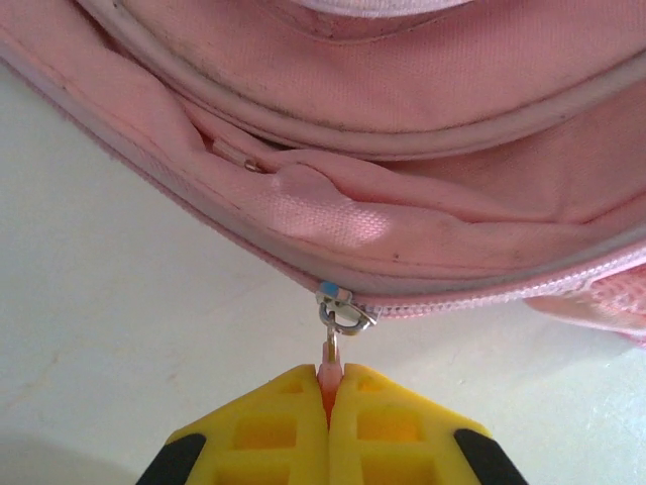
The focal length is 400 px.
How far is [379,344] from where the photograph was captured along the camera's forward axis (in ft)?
0.497

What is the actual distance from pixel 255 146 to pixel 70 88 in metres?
0.057

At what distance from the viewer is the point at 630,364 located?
0.161 metres

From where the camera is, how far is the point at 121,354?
14.5 cm

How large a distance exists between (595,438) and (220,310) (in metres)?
0.162

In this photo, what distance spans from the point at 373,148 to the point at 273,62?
0.138ft

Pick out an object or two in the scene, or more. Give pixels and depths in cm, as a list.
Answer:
- small metal slider [340,310]: 10.6 cm
- student bag [404,101]: 12.8 cm

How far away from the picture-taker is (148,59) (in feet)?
0.407

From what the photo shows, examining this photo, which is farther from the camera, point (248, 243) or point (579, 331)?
point (579, 331)

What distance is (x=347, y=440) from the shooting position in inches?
2.43

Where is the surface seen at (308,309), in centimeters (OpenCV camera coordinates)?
(-0.6, 2.5, 14.8)

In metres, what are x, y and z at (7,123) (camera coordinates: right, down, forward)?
(-0.107, -0.040, 0.132)

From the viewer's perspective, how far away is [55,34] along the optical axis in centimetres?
11.9

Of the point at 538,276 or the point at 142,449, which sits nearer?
the point at 538,276

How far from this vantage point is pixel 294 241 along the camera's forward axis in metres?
0.110

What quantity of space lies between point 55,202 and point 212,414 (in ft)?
0.355

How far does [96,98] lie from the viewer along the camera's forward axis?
118 mm
